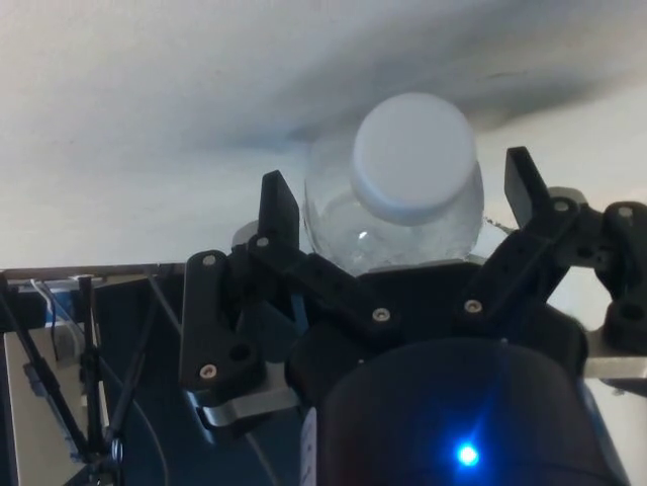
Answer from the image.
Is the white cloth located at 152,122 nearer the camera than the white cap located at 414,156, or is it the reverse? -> The white cap is nearer the lens.
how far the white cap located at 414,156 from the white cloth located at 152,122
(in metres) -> Estimated: 0.098m.
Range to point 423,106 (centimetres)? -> 16.0cm from the camera.
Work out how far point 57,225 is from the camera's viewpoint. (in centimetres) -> Close to 38.5cm.
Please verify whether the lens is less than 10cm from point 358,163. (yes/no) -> No.
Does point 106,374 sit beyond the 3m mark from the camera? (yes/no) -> No.
